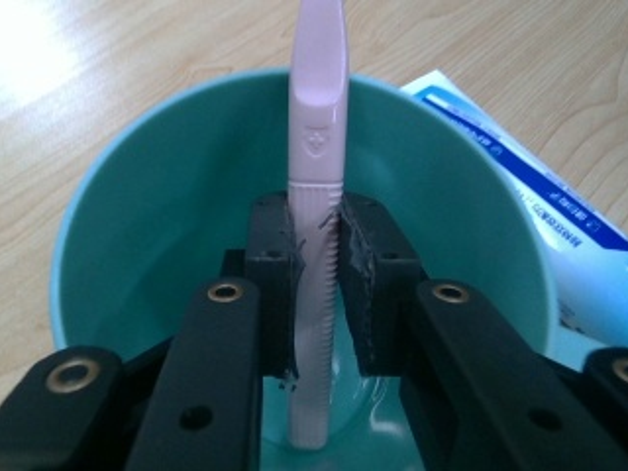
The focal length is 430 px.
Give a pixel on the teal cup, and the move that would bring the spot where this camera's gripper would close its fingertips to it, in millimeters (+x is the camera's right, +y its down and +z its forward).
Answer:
[114,244], offset (-41, 6, -19)

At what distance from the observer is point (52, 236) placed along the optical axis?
0.579 feet

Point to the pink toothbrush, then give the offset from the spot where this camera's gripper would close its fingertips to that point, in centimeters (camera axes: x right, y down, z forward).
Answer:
(316,197), offset (0.3, -0.4, -1.0)

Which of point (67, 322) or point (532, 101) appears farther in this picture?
point (532, 101)

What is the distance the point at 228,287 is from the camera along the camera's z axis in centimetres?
7.7

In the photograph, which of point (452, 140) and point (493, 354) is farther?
point (452, 140)

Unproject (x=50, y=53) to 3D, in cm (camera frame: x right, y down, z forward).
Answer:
(-14.3, -9.8, 22.0)

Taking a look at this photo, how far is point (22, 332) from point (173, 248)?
0.332 feet

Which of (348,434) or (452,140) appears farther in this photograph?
(348,434)

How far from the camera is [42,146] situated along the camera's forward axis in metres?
0.195

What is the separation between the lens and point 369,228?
9.1 centimetres

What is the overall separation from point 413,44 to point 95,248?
0.225 m

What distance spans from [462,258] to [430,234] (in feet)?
0.034

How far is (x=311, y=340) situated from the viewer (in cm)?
10.8

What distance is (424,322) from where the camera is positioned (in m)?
0.072

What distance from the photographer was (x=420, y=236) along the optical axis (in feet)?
0.345

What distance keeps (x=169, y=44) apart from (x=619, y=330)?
247 mm

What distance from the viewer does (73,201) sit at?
75 mm

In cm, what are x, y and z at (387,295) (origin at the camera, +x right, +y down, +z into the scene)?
(1.4, 1.1, 8.2)
